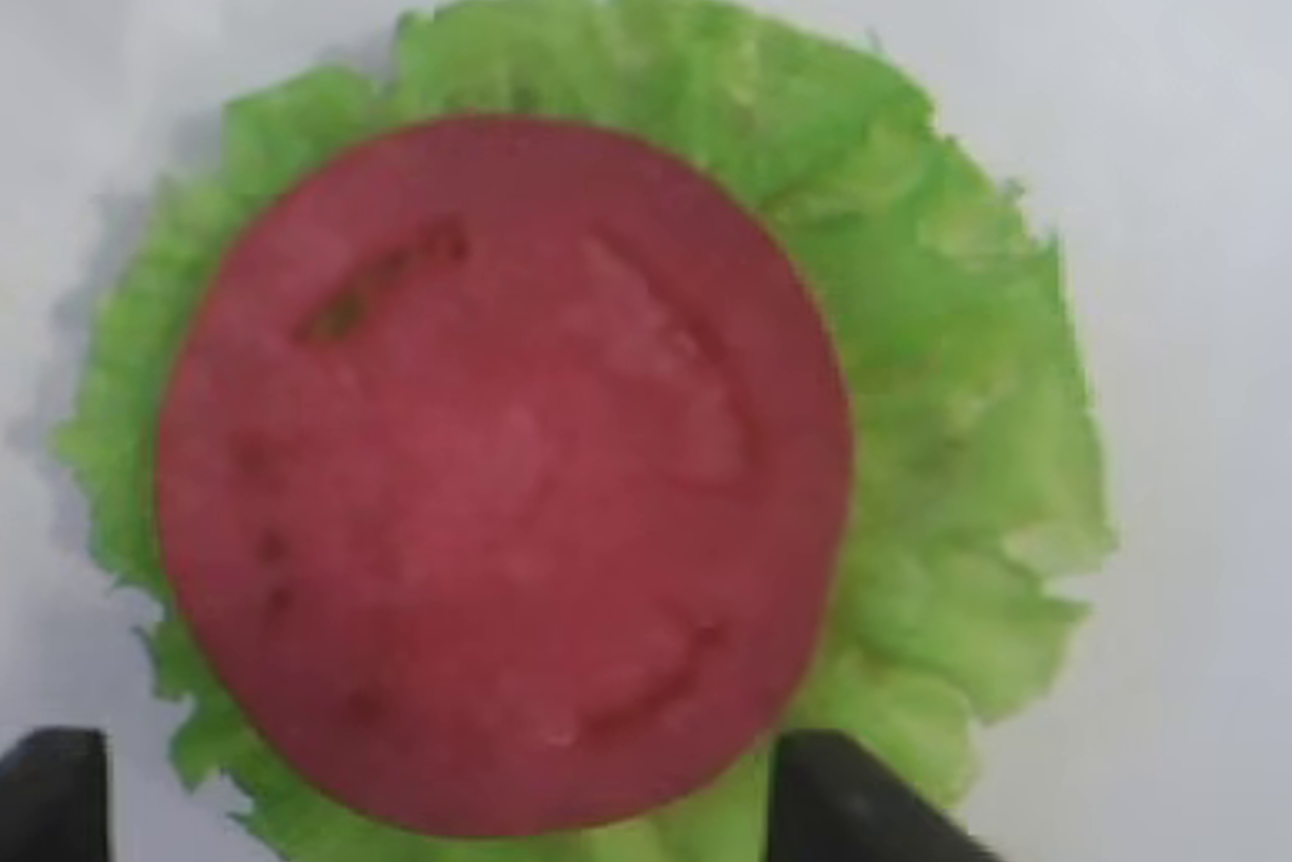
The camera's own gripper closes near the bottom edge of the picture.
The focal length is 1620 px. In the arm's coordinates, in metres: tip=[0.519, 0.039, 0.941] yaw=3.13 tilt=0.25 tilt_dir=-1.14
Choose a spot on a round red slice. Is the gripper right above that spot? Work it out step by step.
Round red slice: pixel (505, 425)
Going straight down, the gripper lands at: (494, 658)
Offset right in the image ~ 0.001 m
Offset up in the image ~ 0.026 m
Image right, in the arm's axes = (cos(yaw), sin(yaw)) = (cos(3.13), sin(3.13)) = (-1.000, 0.012)
Image up, in the arm's axes = (-sin(yaw), cos(yaw)) = (-0.012, -1.000)
Move = offset right * image right + offset up * image up = 0.001 * (-1.000, 0.012) + 0.026 * (-0.012, -1.000) = (-0.001, -0.026) m
Target = tip + move = (0.519, 0.039) + (-0.001, -0.026) = (0.518, 0.013) m
Length of the move = sqrt((-0.001)**2 + (-0.026)**2) = 0.026 m
Lined up (within 0.02 m)? 0.026 >= 0.02, so no
